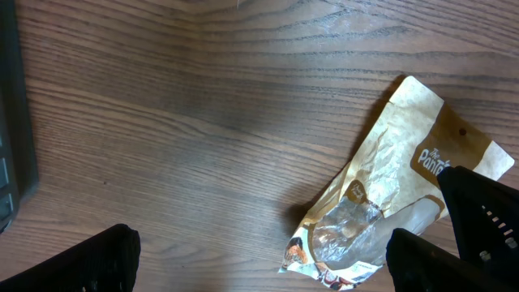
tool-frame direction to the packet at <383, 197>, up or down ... down
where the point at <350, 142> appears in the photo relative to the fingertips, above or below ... above
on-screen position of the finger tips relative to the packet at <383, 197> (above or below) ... below
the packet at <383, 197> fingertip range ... 22.1 cm
